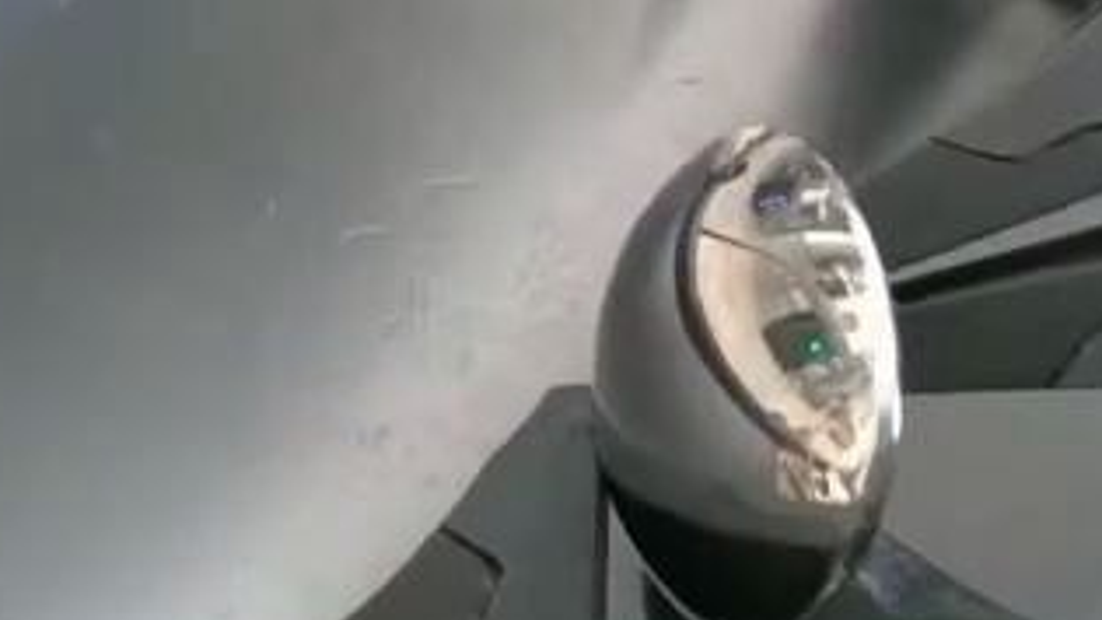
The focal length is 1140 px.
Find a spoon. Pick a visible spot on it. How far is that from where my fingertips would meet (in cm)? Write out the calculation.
Where the fingertips would meet: at (623, 444), depth ~ 11.0 cm
Spoon: at (757, 348), depth ~ 7.2 cm
Ahead = object depth - fingertip depth = 7.2 - 11.0 = -3.8 cm
Right of the fingertips ~ 0.5 cm
Down from the fingertips ~ -1.3 cm
Straight-line distance = sqrt(ahead**2 + right**2 + down**2) = sqrt((-3.8)**2 + 0.5**2 + (-1.3)**2) = 4.0 cm
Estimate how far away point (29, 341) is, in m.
0.338
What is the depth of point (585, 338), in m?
0.385
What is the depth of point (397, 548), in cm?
32.5
